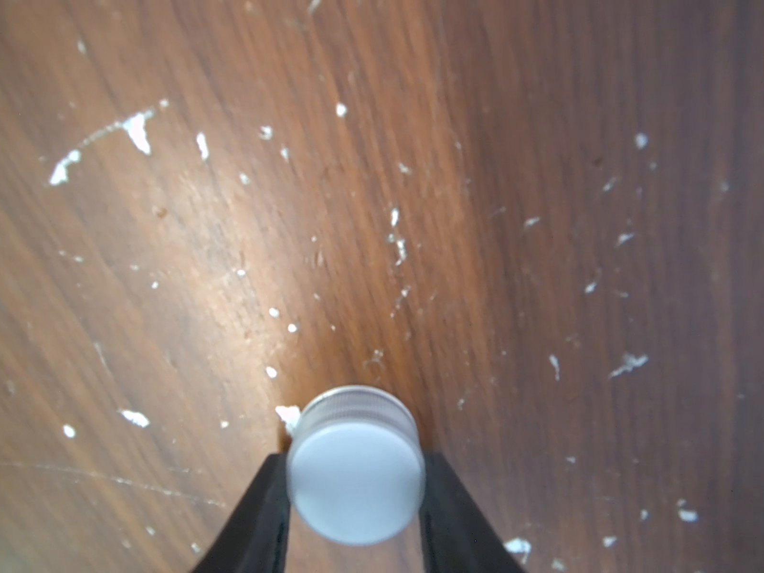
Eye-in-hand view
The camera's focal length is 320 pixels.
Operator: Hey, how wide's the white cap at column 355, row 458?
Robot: 33 mm.
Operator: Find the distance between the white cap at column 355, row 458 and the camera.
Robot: 77 mm.
